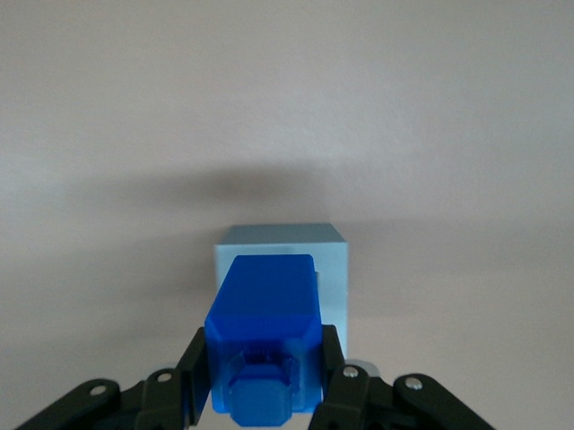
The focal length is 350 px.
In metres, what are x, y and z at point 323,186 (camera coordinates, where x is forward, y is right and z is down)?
(0.313, 0.029, -0.026)

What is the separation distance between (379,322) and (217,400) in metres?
0.229

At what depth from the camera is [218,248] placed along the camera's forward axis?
0.247 m

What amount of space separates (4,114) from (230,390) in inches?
12.64

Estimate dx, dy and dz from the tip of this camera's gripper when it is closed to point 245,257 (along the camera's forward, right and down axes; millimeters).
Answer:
(51, -18, -28)

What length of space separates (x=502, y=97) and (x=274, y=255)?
0.844ft

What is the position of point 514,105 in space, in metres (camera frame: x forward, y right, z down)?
(0.307, 0.201, -0.099)

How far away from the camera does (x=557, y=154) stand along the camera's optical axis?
0.315m

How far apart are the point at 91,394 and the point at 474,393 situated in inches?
14.56

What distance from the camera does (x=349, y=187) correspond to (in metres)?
0.313

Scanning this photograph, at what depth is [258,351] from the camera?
0.438 ft

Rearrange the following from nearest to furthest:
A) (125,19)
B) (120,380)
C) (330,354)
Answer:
(330,354) → (125,19) → (120,380)

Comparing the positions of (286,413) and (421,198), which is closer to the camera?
(286,413)

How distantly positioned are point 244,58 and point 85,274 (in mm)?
242

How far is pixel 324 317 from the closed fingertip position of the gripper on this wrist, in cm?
10.6

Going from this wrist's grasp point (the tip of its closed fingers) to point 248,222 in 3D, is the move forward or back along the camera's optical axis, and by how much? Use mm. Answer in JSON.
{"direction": "forward", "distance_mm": 160}

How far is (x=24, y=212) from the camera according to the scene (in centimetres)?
30.7

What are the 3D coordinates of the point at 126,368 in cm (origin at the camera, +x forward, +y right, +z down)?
(33.0, -15.9, 14.8)

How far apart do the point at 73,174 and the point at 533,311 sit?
1.480ft

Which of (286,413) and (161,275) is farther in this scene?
(161,275)

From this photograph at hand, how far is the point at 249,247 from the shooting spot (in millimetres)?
248

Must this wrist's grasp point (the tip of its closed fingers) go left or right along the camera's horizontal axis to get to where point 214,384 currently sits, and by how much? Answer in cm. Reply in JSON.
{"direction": "left", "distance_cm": 2.0}

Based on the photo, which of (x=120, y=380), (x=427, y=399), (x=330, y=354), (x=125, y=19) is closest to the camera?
(x=427, y=399)

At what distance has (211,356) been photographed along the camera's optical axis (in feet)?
0.441

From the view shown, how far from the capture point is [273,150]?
30.7 centimetres

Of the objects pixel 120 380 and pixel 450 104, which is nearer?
pixel 450 104

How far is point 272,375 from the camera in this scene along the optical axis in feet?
0.401
